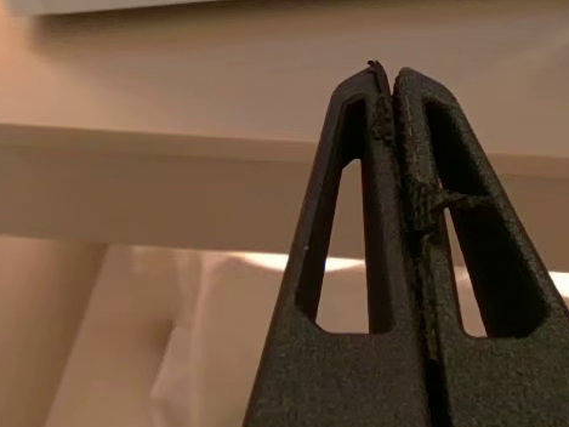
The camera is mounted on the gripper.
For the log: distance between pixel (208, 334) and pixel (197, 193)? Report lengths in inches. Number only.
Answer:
12.3
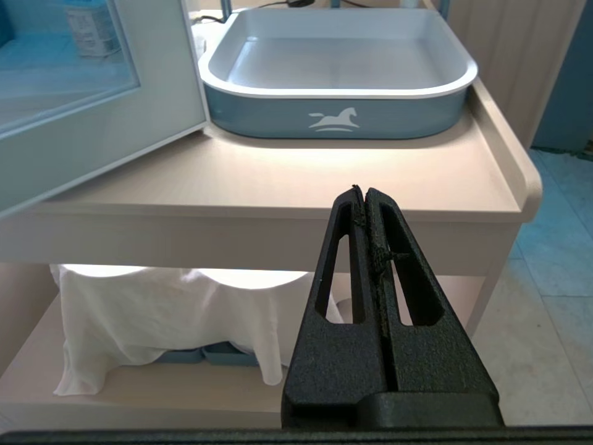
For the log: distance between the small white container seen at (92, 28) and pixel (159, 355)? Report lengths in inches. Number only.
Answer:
21.6
